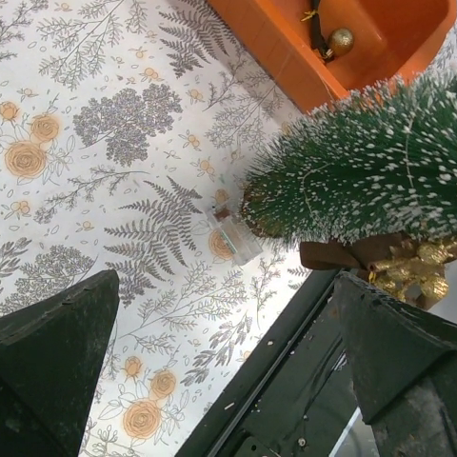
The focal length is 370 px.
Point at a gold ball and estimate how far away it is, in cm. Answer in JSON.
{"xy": [433, 286], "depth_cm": 20.8}
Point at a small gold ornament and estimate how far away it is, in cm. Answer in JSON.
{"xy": [340, 42], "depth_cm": 52.0}
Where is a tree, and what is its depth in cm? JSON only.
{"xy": [427, 159], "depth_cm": 16.7}
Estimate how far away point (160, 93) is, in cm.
45.5
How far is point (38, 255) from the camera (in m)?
0.38
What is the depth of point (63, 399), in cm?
10.0
